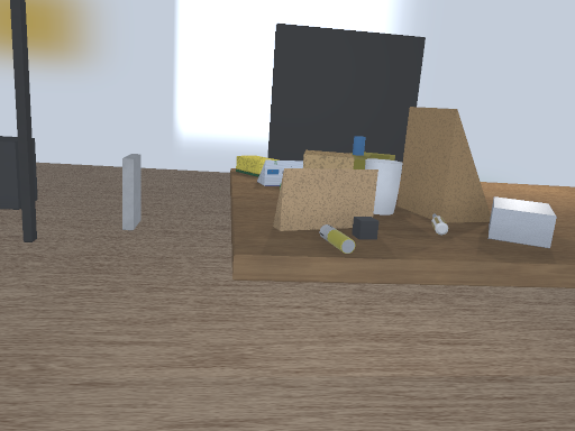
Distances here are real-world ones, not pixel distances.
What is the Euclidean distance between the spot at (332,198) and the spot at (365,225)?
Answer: 6.4 centimeters
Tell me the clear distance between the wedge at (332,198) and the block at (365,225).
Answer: 3.1 centimeters
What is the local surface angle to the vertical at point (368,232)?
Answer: 0 degrees
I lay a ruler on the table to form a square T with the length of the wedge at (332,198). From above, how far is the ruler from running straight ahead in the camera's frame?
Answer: 24 degrees
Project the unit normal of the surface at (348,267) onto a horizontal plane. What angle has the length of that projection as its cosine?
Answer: 0 degrees
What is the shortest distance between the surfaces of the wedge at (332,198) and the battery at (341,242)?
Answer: 4.0 centimeters
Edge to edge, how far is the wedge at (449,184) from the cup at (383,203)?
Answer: 3.3 centimeters
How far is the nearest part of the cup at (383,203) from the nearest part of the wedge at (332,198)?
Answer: 7.4 centimeters
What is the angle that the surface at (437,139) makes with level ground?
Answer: 90 degrees
